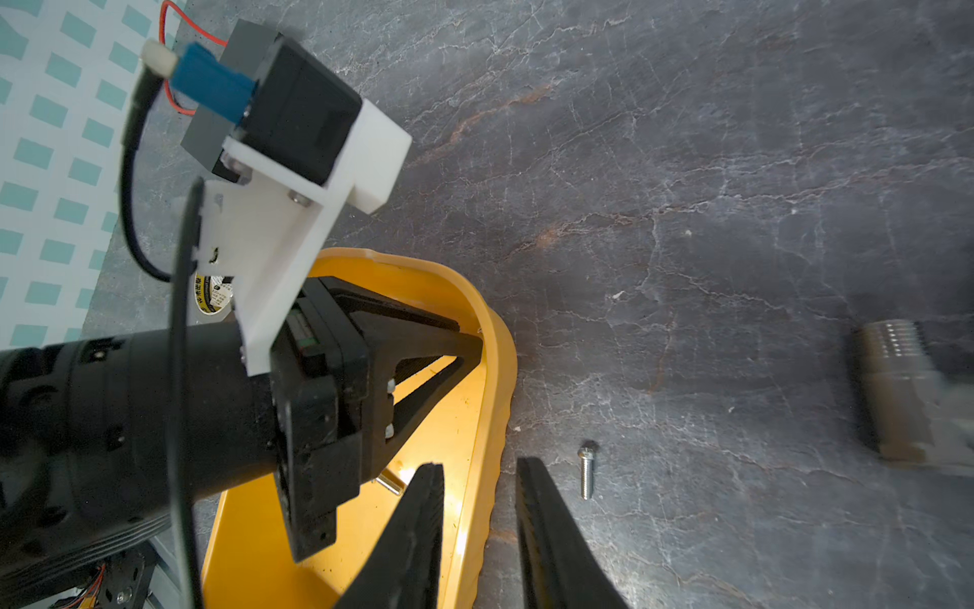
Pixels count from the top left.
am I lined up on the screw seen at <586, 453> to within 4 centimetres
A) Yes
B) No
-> B)
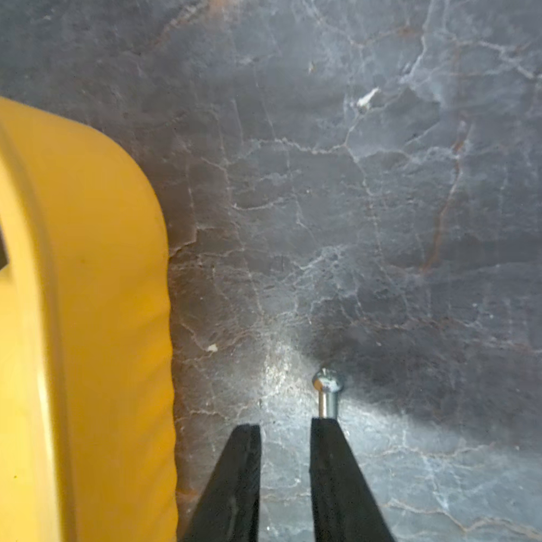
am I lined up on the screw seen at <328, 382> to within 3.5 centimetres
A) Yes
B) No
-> A)
